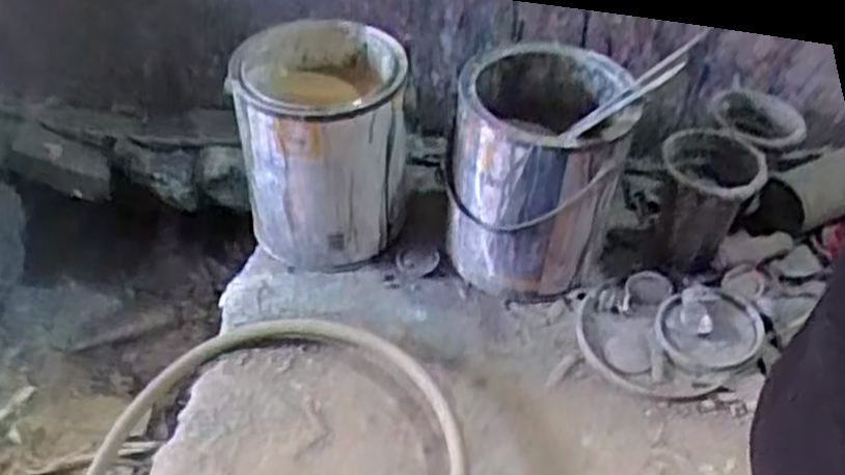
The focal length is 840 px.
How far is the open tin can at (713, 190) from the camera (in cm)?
82.5
